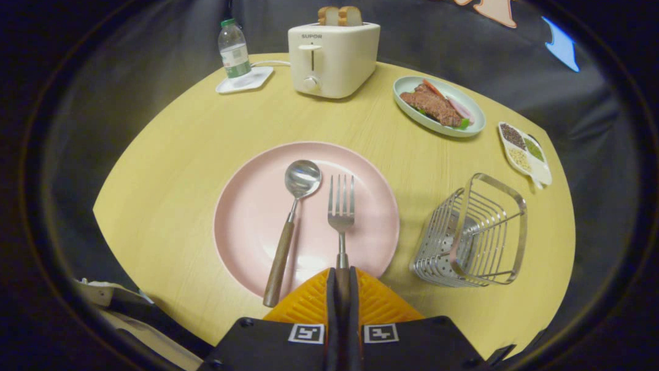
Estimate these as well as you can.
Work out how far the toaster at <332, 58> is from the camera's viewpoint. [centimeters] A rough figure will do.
approx. 26 cm
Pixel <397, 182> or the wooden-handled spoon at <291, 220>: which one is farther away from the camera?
pixel <397, 182>
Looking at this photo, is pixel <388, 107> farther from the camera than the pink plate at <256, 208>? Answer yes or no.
yes
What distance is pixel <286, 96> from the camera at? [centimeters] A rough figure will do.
approx. 37 cm
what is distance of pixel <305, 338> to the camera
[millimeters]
approx. 55 mm
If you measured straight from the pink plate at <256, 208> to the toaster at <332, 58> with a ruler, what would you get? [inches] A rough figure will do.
approx. 11 in
